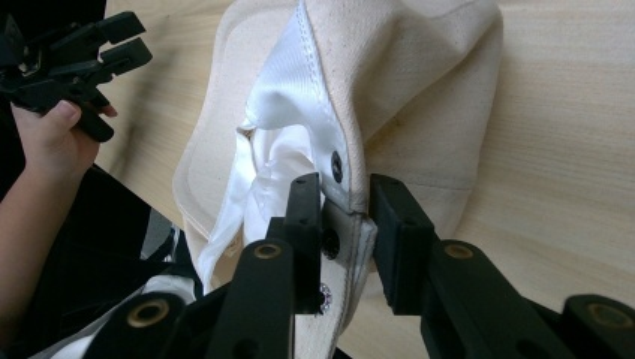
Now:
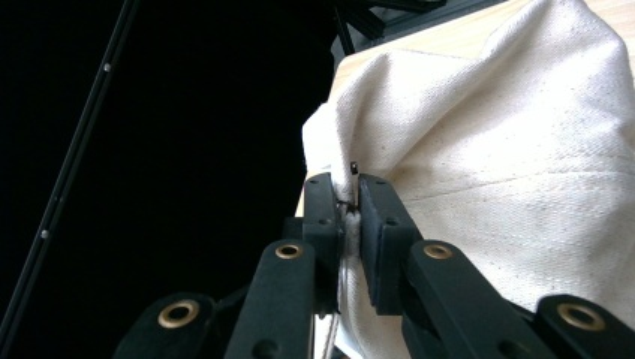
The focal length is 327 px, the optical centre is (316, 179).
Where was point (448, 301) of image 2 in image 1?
on the gripper
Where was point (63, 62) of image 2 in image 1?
out of view
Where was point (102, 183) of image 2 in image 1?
out of view
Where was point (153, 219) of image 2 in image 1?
out of view
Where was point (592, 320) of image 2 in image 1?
on the gripper
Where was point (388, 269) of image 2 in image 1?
on the gripper
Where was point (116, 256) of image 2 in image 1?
out of view
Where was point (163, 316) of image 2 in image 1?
on the gripper
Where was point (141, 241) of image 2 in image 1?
out of view
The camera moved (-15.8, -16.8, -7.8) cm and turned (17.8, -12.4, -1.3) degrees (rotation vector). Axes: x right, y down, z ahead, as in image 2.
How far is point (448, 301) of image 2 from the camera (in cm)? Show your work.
In image 1: it moves with the camera, so can't triangulate
Estimated depth ≈ 5.8 cm
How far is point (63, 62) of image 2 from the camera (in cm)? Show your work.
In image 1: out of view, so can't triangulate
Estimated depth ≈ 92.4 cm
